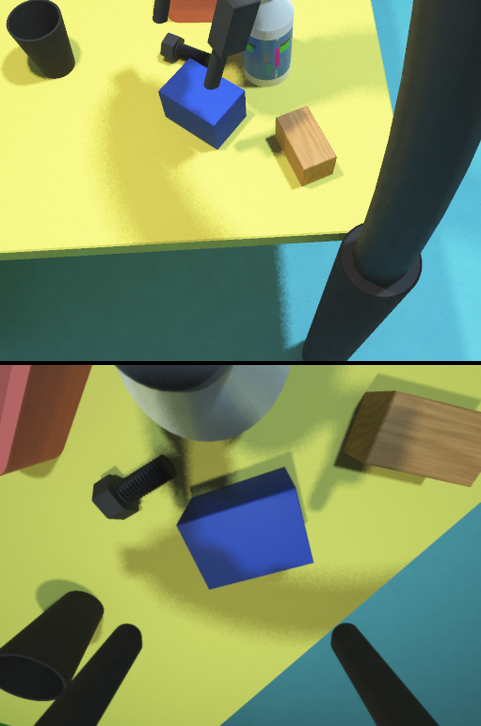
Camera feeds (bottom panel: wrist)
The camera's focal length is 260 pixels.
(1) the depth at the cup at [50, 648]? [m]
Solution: about 0.219 meters
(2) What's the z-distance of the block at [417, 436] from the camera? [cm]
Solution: about 15.7 centimeters
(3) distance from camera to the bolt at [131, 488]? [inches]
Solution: about 7.8 inches
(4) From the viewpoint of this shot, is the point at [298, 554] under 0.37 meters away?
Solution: yes
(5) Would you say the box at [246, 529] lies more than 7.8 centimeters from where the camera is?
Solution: yes
